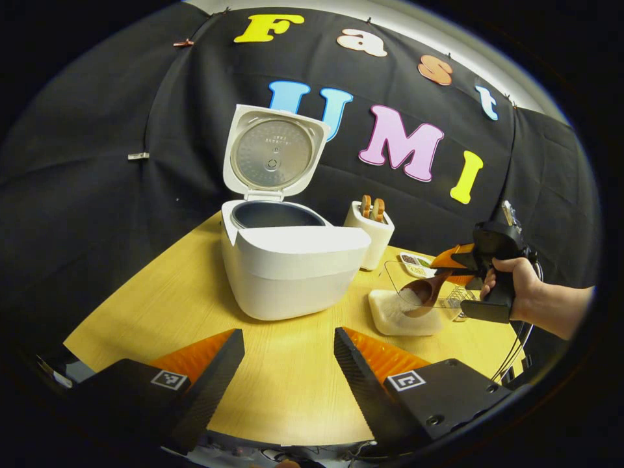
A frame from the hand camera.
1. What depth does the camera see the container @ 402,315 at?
It's 39.2 centimeters away.
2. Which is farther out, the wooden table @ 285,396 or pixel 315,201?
Pixel 315,201.
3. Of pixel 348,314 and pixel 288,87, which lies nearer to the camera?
Pixel 348,314.
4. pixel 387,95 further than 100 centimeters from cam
No.
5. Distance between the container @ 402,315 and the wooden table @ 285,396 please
My estimate is 30.3 centimeters.
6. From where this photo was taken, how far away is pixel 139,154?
Estimated at 56.4 centimeters.
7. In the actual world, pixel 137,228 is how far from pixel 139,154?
Around 37.2 centimeters.
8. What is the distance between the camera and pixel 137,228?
67.7 centimeters from the camera.
